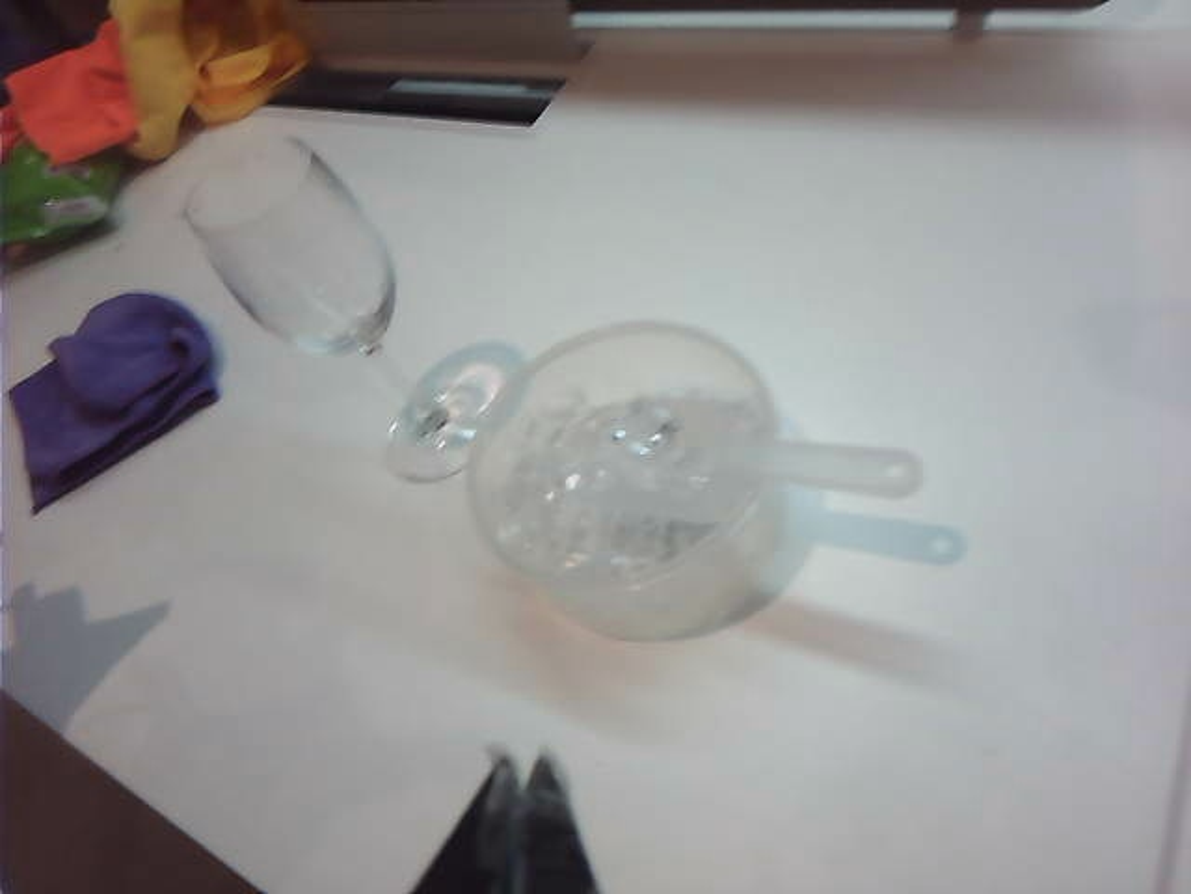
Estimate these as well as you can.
The length of the purple cloth is about sixteen centimetres.
The distance from the camera to the tub comes out to forty-one centimetres.
Seen from the camera, of the purple cloth and the shovel handle the further one is the purple cloth.
